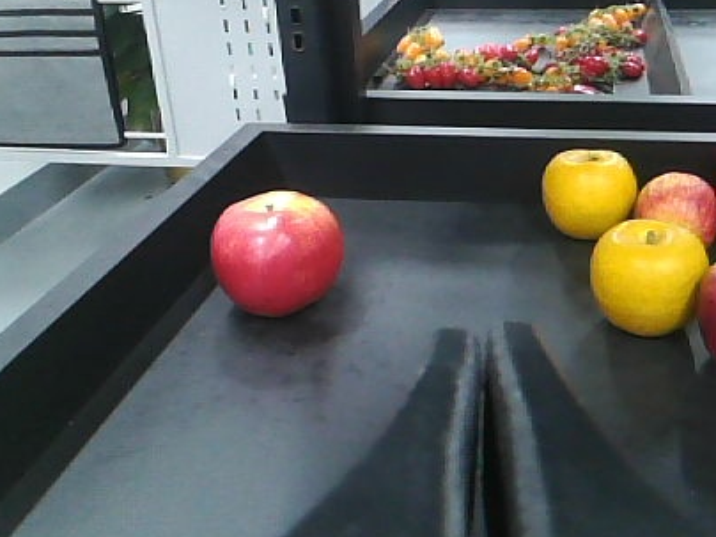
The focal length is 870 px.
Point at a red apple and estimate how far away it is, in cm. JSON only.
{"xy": [277, 240], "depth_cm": 62.1}
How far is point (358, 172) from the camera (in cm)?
85.9
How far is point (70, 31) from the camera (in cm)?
168.8
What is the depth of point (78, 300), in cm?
55.7
